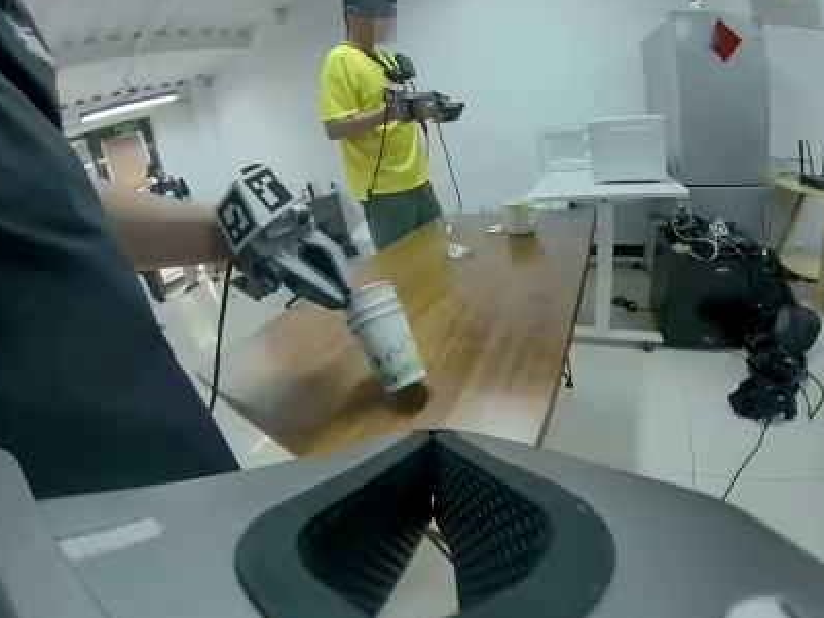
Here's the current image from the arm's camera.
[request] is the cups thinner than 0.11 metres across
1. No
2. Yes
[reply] 2
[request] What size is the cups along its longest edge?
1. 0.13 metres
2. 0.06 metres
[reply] 1
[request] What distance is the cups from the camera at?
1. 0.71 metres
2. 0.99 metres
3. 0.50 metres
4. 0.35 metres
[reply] 4
